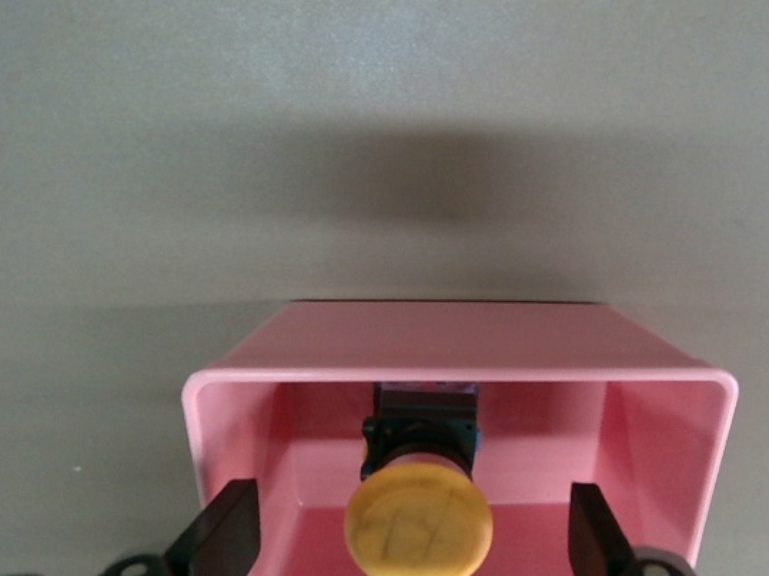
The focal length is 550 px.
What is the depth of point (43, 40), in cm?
16.7
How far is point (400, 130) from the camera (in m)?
0.184
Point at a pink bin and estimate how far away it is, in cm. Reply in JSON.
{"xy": [589, 401], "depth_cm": 22.2}
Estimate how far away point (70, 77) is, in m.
0.171
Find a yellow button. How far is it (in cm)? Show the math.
Position in the image: (418, 522)
Edges: (344, 528), (491, 528)
Span in pixels = 491 − 344 = 147 px
Real span ≈ 3.7 cm
Depth = focal length × real span ÷ span in pixels = 550 × 3.7 ÷ 147 = 13.8 cm
